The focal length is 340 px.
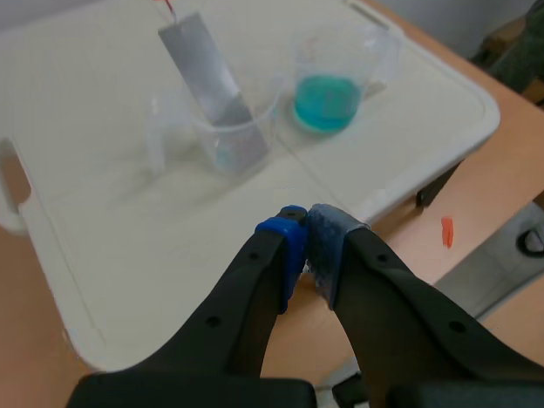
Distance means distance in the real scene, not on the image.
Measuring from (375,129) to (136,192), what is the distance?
0.27 m

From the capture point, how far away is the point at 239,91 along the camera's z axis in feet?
1.16

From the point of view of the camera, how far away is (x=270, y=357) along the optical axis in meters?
0.48

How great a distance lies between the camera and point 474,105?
16.08 inches

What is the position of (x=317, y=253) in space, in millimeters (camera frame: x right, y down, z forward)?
(17, 18, 124)

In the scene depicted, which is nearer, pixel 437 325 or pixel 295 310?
pixel 437 325

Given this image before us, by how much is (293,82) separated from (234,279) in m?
0.39

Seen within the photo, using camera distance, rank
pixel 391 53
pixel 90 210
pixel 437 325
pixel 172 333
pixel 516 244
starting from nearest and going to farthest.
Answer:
pixel 437 325
pixel 172 333
pixel 90 210
pixel 391 53
pixel 516 244

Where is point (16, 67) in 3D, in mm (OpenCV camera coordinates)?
(-333, -178, 449)

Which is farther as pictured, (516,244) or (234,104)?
(516,244)

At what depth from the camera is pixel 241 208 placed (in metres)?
0.35

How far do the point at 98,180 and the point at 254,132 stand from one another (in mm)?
174

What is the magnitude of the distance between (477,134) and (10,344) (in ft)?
2.21

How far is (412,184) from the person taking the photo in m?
0.36

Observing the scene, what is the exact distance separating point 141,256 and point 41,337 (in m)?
0.29

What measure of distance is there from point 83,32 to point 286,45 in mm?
286

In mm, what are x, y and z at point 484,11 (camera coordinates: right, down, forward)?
(913, -828, 1461)

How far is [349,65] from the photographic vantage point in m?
0.42

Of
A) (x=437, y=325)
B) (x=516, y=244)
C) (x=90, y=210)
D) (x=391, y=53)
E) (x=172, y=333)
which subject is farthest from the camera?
(x=516, y=244)

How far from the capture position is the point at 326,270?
0.12m

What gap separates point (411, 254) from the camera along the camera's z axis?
0.55 metres

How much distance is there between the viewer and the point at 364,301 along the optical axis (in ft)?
0.30
